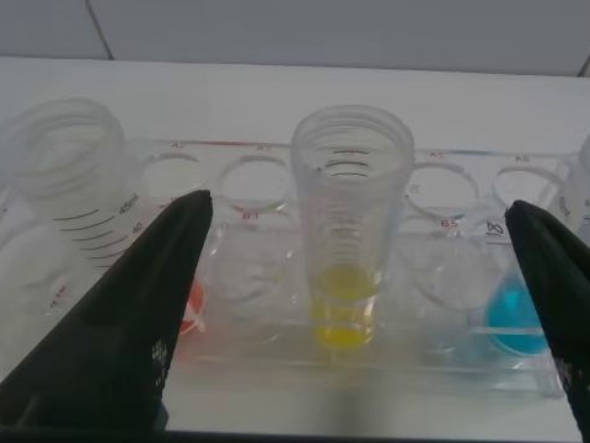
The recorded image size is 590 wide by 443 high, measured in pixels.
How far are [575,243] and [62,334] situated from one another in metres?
0.113

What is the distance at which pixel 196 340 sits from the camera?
19.5 centimetres

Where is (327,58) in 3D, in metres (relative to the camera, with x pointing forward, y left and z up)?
(0.331, -0.028, 0.135)

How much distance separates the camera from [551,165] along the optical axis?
25.7 cm

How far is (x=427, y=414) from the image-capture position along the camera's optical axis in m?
0.170

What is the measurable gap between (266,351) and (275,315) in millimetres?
17

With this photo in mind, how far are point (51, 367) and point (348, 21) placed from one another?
30.7cm

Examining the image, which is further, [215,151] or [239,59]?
[239,59]

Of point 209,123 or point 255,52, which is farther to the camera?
point 255,52

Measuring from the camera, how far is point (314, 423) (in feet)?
0.561

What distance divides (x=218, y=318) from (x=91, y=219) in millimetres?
92

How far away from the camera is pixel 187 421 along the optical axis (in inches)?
6.91

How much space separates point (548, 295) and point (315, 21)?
0.917 ft

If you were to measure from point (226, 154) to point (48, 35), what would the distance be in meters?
0.193

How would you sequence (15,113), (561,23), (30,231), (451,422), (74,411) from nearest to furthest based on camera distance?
(74,411)
(451,422)
(30,231)
(561,23)
(15,113)

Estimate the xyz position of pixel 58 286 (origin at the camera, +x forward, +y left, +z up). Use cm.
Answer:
(22.2, 12.6, -3.5)

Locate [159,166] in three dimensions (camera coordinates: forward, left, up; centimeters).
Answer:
(27.4, 9.0, 3.7)

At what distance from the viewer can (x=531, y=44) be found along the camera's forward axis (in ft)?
0.993

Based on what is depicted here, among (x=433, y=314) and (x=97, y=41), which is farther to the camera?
(x=97, y=41)

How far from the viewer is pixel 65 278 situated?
0.737ft

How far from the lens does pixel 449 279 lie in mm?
187

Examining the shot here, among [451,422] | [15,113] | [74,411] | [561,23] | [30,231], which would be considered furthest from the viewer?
[15,113]

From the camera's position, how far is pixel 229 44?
1.085 ft
